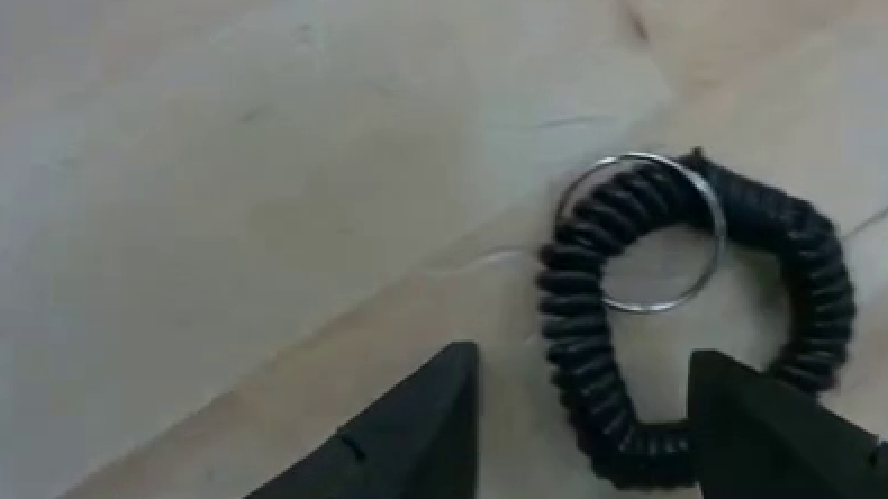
Operator: Euclidean distance, fingertips → the black spring keychain located at (680, 189)?
Options: 3.1 cm | 1.0 cm | 2.1 cm | 1.5 cm
Robot: 3.1 cm
